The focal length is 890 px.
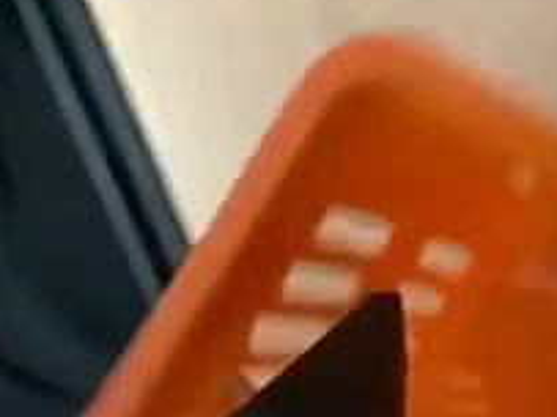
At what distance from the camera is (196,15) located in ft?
0.53

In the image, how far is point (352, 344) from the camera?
89 mm

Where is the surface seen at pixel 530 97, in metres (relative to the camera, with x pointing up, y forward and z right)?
(0.016, 0.124, 0.036)

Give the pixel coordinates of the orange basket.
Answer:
(492, 363)

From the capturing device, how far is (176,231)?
185 millimetres

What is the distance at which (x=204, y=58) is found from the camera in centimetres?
16.3

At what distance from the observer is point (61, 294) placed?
0.41 meters

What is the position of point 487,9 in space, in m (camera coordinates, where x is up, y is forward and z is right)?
(0.028, 0.123, 0.030)

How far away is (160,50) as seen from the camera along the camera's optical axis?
0.17 meters

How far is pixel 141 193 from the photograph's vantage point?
0.615 ft

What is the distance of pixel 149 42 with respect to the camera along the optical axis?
0.17 metres
